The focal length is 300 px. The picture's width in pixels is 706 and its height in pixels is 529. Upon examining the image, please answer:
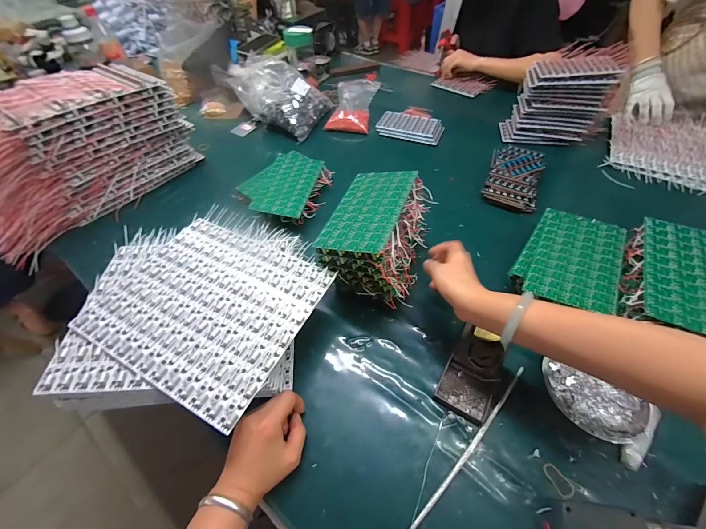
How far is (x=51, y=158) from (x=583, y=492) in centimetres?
97.6

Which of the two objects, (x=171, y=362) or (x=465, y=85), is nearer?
(x=171, y=362)

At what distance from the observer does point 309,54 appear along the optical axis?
0.92 metres

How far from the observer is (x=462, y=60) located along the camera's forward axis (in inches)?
38.65

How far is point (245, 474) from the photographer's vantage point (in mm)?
328

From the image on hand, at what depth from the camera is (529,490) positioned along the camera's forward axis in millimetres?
354

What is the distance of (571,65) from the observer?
696 millimetres

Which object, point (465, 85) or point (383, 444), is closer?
point (383, 444)

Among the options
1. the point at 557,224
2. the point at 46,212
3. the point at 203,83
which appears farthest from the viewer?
the point at 203,83

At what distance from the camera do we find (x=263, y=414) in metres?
0.36

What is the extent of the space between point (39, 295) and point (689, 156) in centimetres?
220.3

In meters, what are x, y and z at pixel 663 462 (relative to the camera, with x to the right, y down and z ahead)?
(0.375, 0.241, 0.361)

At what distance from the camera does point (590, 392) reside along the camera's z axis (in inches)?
16.27

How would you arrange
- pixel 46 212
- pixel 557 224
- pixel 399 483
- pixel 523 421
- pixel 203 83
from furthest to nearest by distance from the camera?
1. pixel 203 83
2. pixel 46 212
3. pixel 557 224
4. pixel 523 421
5. pixel 399 483

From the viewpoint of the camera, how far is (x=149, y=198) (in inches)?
28.92

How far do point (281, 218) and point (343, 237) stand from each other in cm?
23.8

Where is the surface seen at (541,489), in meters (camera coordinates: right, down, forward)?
(0.223, 0.267, 0.353)

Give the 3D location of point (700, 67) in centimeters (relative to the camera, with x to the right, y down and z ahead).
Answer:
(92.0, -52.3, 79.1)

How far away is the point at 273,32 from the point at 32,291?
4.684 ft

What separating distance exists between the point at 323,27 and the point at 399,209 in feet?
3.70

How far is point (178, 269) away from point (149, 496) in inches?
41.91

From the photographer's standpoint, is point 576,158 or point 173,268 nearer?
point 173,268

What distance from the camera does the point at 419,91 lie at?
101.8 cm
